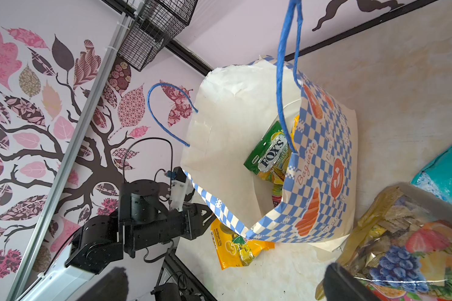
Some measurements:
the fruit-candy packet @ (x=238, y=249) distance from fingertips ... 43.6 cm.
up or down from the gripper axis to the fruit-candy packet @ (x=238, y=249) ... Down.
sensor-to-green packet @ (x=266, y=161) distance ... 51.7 cm.
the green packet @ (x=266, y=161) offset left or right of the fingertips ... Right: 9.9 cm.
